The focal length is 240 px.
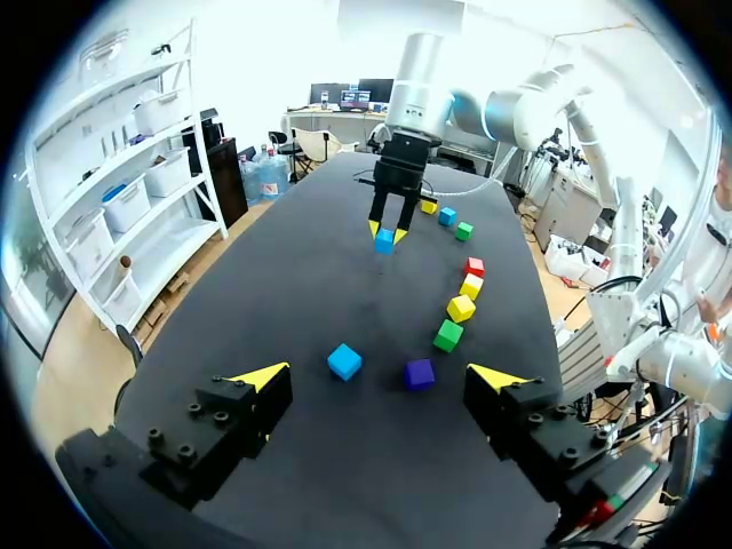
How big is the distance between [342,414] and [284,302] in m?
0.199

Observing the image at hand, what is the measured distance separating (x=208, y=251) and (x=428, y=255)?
1.783m

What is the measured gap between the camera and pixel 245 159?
1802 mm

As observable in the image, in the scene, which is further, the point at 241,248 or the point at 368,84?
the point at 368,84

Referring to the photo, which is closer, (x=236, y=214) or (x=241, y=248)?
(x=241, y=248)

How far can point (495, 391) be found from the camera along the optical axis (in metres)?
0.076

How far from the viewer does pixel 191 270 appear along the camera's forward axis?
138.6 cm

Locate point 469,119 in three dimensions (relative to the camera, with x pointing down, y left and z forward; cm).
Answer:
(-23.9, -13.7, 28.2)

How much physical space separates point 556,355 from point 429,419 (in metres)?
0.264

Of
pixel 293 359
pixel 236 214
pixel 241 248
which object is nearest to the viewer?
pixel 293 359

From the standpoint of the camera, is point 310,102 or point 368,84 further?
point 310,102

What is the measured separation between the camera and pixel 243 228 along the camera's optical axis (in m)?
1.749

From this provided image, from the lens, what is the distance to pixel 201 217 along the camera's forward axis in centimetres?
171.5

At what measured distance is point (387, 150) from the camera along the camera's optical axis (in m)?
0.331

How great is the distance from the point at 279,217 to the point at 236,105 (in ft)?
7.425

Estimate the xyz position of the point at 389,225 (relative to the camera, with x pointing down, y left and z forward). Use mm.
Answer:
(-122, -28, 538)

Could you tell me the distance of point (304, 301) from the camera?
37.3 cm

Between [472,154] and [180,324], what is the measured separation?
293.0 cm

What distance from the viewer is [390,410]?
267 mm

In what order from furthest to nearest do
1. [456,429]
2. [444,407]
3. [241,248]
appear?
[241,248] → [444,407] → [456,429]

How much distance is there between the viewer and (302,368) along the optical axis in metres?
0.295

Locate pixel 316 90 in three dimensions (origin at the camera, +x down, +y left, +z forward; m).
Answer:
(-2.651, 0.857, 2.533)

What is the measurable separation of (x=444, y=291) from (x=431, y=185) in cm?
45.3
